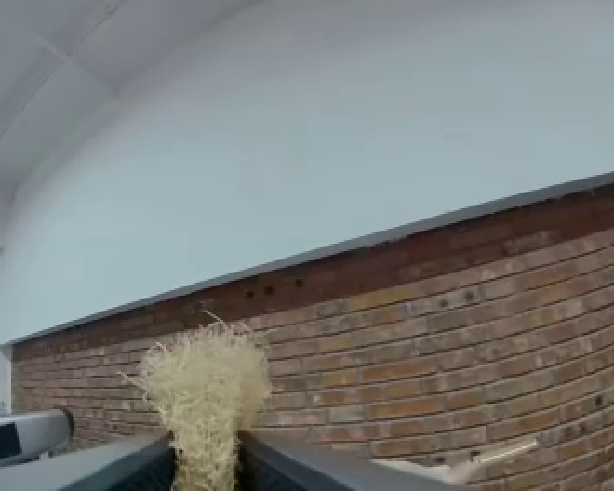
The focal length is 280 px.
In this image, the depth of the spot at (x=237, y=291) is roughly 111 cm.
From the viewpoint of this photo, the spot at (x=67, y=116) is 176 cm away.
The extra depth of the spot at (x=185, y=67) over the spot at (x=67, y=309) is 40 cm.
Between the spot at (x=179, y=218) and the spot at (x=93, y=142), the one more in the foreground is the spot at (x=179, y=218).
